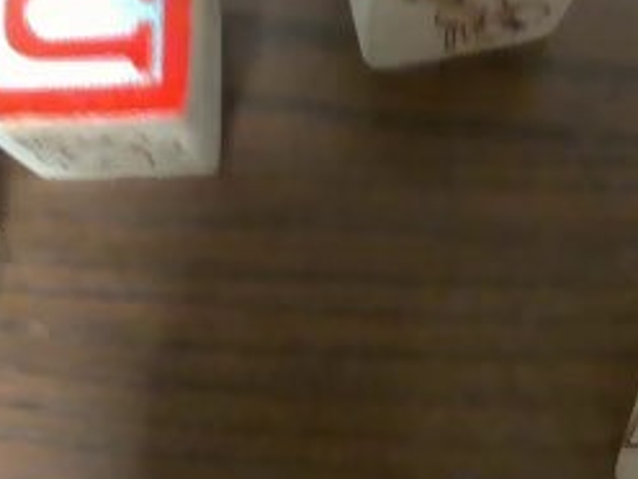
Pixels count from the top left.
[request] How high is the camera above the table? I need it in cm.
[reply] 12.7
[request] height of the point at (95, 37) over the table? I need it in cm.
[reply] 3.0
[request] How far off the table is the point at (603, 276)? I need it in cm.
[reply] 0.0
